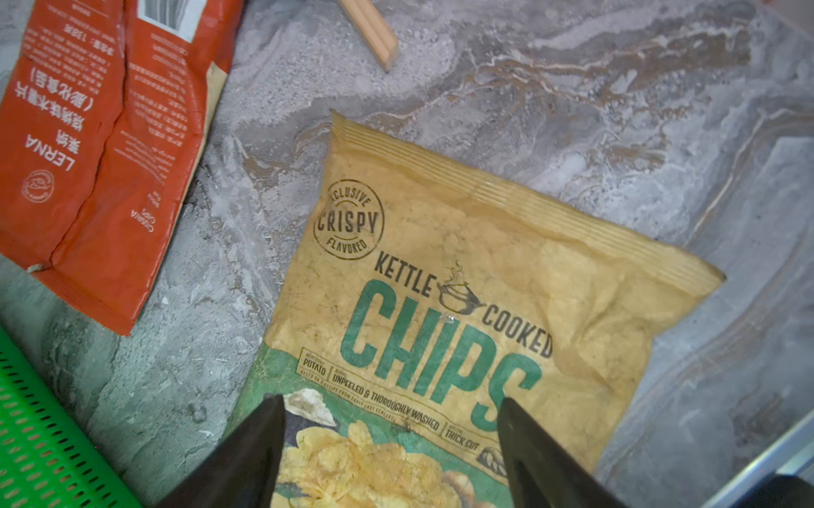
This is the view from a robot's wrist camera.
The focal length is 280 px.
**Question:** Sighting down the gripper, is the CHIPS bag seen at (462, 295) within 30 mm of that line? (yes/no)
**Answer:** no

**Question:** Tell me whether the hand should shift up or down, as the wrist camera sees it, to point at the orange-red bag seen at (100, 152).
**Answer:** It's up.

**Question:** What lateral and vertical jog brings the TCP onto the line toward the green basket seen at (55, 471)? A rough figure will do.
**Answer:** Move 233 mm left and 128 mm down to align with the green basket.

**Question:** How far do I shift left or right to line up with the orange-red bag seen at (100, 152)? A rough figure will do.
**Answer:** Approximately 232 mm left.

**Question:** How far must the jaws travel forward to reach the level of the green basket? A rough figure will do.
**Answer:** Approx. 47 mm.

